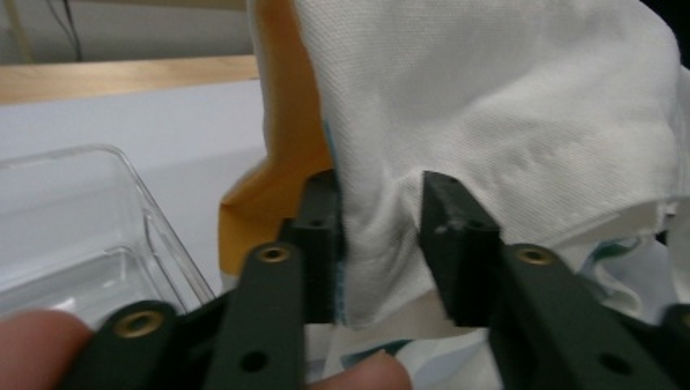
If I'm looking through this camera, how far away is pixel column 61, row 257? Answer in a sentence. Answer: I'd say 0.205 meters.
Depth of pixel column 127, row 106 from the viewer? Answer in a sentence. Answer: It's 0.314 meters away.
Can you tell how far pixel column 176, row 46 is from the camera? Answer in a sentence. Answer: Its depth is about 1.831 meters.
Pixel column 257, row 143 closer than pixel column 142, row 293? Answer: No.
Depth reading at pixel column 90, row 108? Answer in a sentence. Answer: The depth is 0.300 meters.
Camera-to-pixel column 192, row 189 range? Answer in a sentence. Answer: Pixel column 192, row 189 sits about 0.265 meters away.
How far apart are pixel column 257, row 143 and pixel column 142, row 293 in real space, point to point? Answer in a sentence. Answer: They're about 0.163 meters apart.
